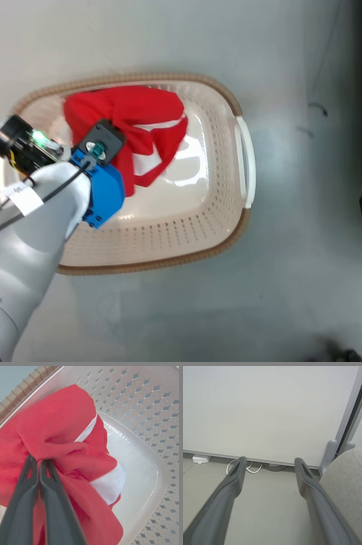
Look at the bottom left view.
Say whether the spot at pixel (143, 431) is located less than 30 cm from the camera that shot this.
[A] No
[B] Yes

B

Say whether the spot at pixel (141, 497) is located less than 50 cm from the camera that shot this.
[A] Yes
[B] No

A

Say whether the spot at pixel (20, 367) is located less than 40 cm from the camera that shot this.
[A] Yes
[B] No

A

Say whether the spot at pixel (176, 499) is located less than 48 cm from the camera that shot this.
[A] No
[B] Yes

B

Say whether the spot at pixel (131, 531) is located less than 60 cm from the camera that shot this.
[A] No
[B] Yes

B

